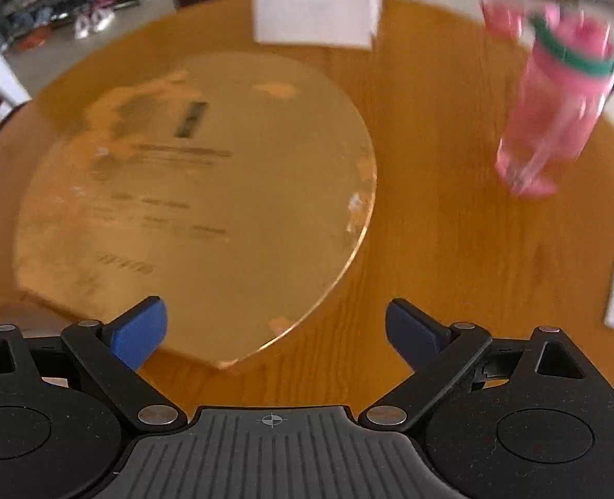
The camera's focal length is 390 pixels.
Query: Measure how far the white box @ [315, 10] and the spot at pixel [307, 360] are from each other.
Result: The distance of the white box @ [315, 10] from the spot at pixel [307, 360] is about 15.5 inches.
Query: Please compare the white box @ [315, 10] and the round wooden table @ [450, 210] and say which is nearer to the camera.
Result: Depth-wise, of the white box @ [315, 10] and the round wooden table @ [450, 210], the nearer is the round wooden table.
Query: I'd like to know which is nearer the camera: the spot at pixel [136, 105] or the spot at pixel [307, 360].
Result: For the spot at pixel [136, 105] versus the spot at pixel [307, 360], closer to the camera is the spot at pixel [307, 360].
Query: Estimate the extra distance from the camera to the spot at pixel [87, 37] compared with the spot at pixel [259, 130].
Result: Depth-wise, the spot at pixel [87, 37] exceeds the spot at pixel [259, 130] by 69.9 inches.
